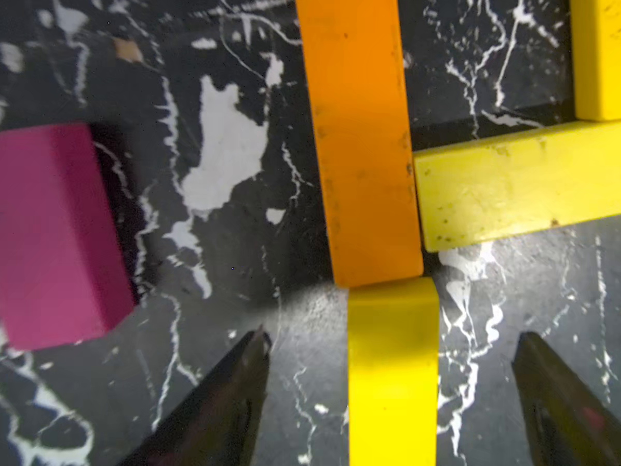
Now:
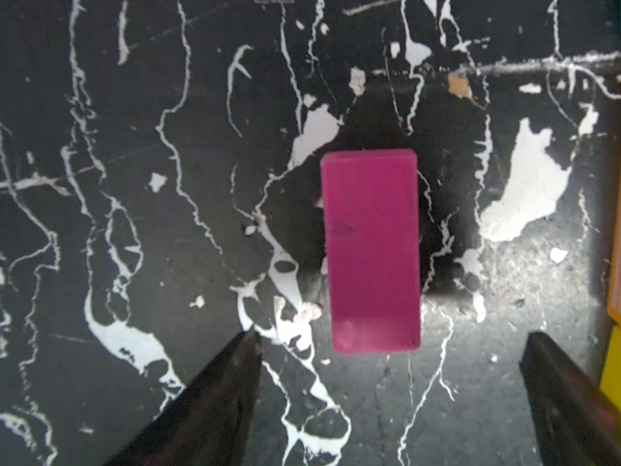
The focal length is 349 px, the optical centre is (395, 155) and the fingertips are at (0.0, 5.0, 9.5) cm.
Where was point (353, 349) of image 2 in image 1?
[34, 342]
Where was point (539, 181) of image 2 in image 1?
[237, 140]
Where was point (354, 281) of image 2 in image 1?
[13, 269]
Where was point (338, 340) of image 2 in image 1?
[13, 335]
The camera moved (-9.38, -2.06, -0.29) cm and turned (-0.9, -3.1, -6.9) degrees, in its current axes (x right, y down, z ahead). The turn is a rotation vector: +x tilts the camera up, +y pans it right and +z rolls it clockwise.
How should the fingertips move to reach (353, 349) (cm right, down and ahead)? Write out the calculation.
Match in image 1: (34, 342)
Lens distortion: small
Without the rotation = (34, 342) rotated by (0.9, 3.1, 6.9) degrees = (55, 285)
Parallax in x = 55 - 353 = -298 px
Pixels from centre = 55 - 395 = -340 px
Depth = (focal length * move right - pixels from centre * move ahead) / parallax = (349 * (-9.38) - (-340) * (-0.29)) / (-298) = (-3273.62 - 98.6) / (-298) = -3372.22 / (-298) = 11.3 cm
Right of the camera: about -1.4 cm
Down from the camera: about 5.9 cm
Offset = (right, down, depth) - fingertips = (-1.4, 5.9, 11.3) - (0.0, 5.0, 9.5) = (-1.4, 0.9, 1.8) cm
Is that point where the fingertips would close? maybe
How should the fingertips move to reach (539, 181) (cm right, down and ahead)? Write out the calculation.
Match in image 1: (237, 140)
Lens distortion: small
Without the rotation = (237, 140) rotated by (0.9, 3.1, 6.9) degrees = (262, 118)
Parallax in x = 262 - 539 = -277 px
Pixels from centre = 262 - 395 = -133 px
Depth = (focal length * move right - pixels from centre * move ahead) / parallax = (349 * (-9.38) - (-133) * (-0.29)) / (-277) = (-3273.62 - 38.57) / (-277) = -3312.19 / (-277) = 12.0 cm
Right of the camera = (x - centre x) * depth / focal length = (539 - 395) * 12.0 / 349 = 5.0 cm
Down from the camera = (y - centre y) * depth / focal length = (181 - 155) * 12.0 / 349 = 0.9 cm
Offset = (right, down, depth) - fingertips = (5.0, 0.9, 12.0) - (0.0, 5.0, 9.5) = (5.0, -4.1, 2.5) cm
Is that point where the fingertips would close? no
